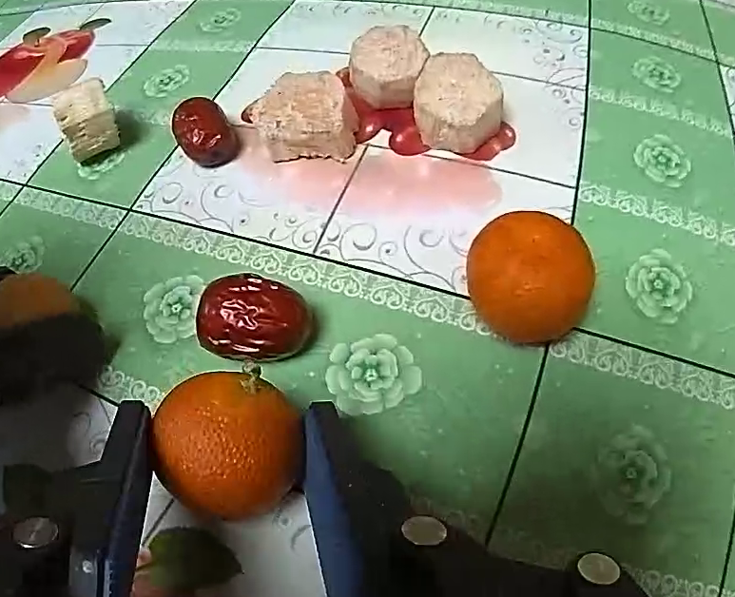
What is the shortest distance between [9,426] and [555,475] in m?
0.140

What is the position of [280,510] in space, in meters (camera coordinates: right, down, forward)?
(-0.017, 0.047, 0.123)

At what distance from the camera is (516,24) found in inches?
8.67

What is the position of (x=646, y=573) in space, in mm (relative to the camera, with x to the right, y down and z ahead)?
(64, 58, 107)

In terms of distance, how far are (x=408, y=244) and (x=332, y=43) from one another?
110mm

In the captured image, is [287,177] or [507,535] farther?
[287,177]

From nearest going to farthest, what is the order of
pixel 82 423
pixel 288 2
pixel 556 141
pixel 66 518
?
pixel 66 518, pixel 82 423, pixel 556 141, pixel 288 2

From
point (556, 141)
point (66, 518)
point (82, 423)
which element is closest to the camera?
point (66, 518)

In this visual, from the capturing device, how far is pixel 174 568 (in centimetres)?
11.4

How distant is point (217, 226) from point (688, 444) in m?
0.145

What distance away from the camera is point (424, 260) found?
15.9 cm

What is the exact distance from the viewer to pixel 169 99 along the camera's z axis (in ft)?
0.711

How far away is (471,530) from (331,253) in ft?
0.275

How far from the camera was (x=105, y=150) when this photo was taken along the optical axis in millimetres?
203

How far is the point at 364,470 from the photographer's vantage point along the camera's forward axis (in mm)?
100

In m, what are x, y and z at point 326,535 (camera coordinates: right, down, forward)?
(-0.005, 0.039, 0.092)

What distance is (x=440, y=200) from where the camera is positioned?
0.170m

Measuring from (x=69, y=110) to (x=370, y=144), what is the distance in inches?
4.21

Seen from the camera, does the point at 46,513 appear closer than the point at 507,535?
Yes

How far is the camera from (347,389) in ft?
0.458

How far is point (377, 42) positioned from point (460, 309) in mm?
97

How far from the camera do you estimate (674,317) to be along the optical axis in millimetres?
141

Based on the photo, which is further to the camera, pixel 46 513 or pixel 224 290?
pixel 224 290
